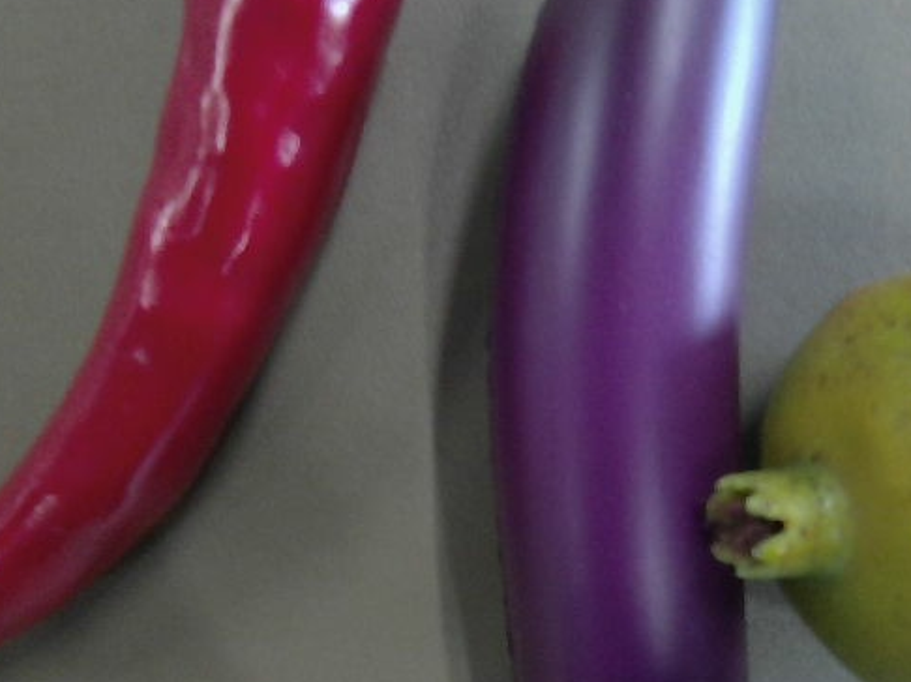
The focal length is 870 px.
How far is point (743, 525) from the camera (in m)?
0.128
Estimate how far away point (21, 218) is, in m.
0.161
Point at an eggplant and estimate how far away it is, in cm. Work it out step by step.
Pixel: (645, 81)
Endpoints: (493, 433), (740, 437)
Size in pixels = sqrt((740 - 493)**2 + (437 - 433)**2) = 247 px
Real size ~ 4.0 cm
Depth = focal length * real size / size in pixels = 870 * 4.0 / 247 = 14.1 cm
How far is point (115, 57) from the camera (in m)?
0.162
